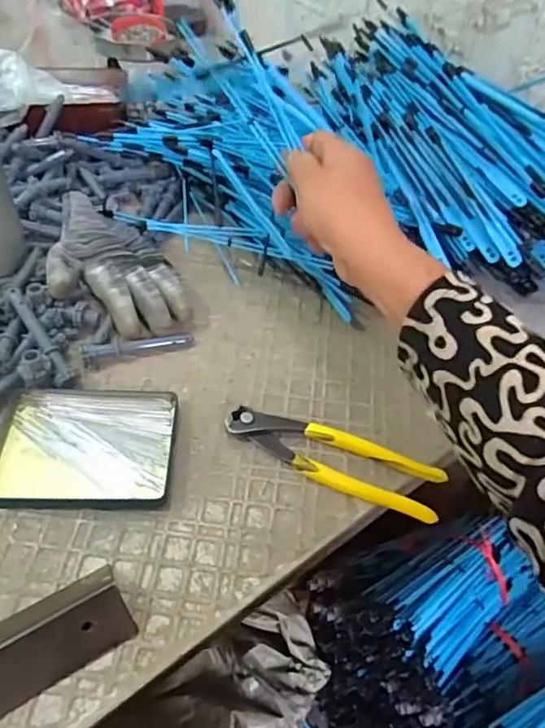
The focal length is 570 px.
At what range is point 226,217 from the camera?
1.945 feet

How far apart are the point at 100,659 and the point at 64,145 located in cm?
50.2

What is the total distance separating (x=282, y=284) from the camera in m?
0.559

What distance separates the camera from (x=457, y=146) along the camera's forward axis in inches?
21.22

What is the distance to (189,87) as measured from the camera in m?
0.646

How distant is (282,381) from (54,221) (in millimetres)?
292

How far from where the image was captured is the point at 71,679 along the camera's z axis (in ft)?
1.065

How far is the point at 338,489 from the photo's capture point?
0.412 metres

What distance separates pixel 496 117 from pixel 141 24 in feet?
1.959

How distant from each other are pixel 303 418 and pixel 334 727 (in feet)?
2.525

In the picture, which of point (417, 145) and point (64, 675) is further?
point (417, 145)

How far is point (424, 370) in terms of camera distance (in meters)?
0.343

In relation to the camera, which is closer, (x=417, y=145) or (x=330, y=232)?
(x=330, y=232)

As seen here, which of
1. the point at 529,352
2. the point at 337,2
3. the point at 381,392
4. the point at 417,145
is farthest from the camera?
the point at 337,2

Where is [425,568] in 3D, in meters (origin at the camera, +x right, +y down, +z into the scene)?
(0.187, 0.249, 0.689)

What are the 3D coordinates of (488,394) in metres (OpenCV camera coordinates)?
(0.116, 0.016, 0.304)

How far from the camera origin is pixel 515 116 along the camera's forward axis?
20.70 inches

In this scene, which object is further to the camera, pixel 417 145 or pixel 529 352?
pixel 417 145

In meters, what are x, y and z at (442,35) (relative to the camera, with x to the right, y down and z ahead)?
(0.188, -0.364, 0.629)

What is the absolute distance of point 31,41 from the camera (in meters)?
0.851

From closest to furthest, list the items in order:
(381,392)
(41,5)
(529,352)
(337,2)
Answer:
(529,352), (381,392), (337,2), (41,5)

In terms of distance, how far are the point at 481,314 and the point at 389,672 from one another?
54.4cm

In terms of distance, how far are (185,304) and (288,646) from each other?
2.051 ft
